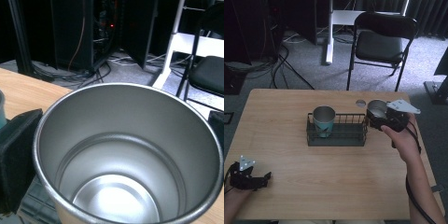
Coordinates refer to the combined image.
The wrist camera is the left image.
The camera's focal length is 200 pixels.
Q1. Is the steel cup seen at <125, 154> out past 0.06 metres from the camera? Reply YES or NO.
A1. YES.

